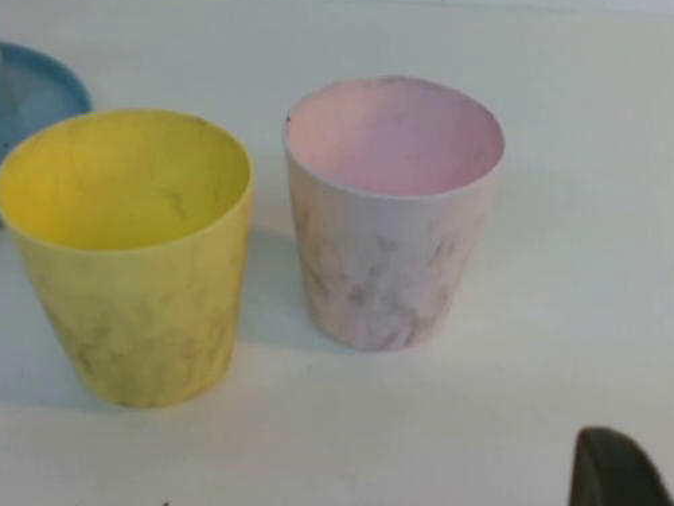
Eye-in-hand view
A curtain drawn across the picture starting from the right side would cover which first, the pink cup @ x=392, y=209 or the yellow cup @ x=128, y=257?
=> The pink cup.
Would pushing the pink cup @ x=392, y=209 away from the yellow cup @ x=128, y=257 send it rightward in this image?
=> Yes.
